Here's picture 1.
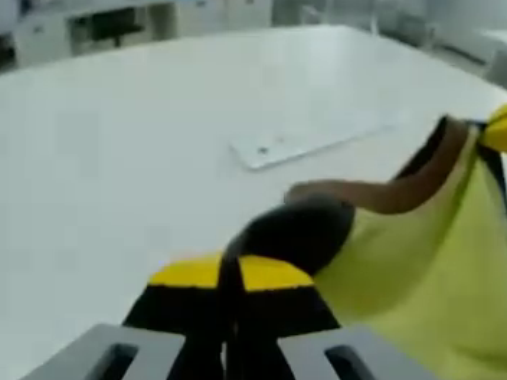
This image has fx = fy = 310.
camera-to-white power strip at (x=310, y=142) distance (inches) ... 15
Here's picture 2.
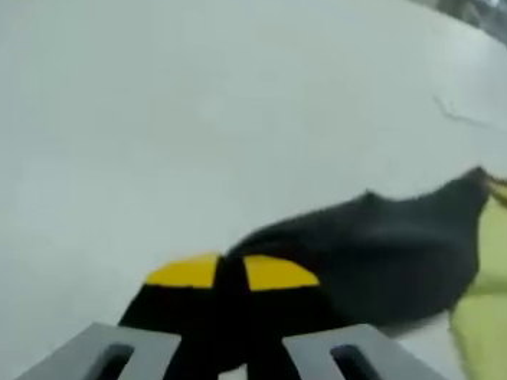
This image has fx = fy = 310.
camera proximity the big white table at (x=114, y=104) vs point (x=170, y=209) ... point (x=170, y=209)
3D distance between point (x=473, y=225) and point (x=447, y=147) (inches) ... 6
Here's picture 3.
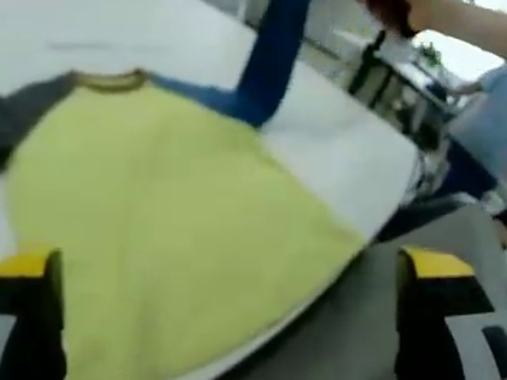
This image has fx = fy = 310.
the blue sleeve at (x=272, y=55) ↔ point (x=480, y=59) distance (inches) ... 175
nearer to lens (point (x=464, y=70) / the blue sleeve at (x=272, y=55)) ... blue sleeve at (x=272, y=55)
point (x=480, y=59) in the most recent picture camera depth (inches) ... 125
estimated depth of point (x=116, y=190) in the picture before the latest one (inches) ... 10
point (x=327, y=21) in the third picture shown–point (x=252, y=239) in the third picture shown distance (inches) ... 214
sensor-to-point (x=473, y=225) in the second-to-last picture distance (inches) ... 11
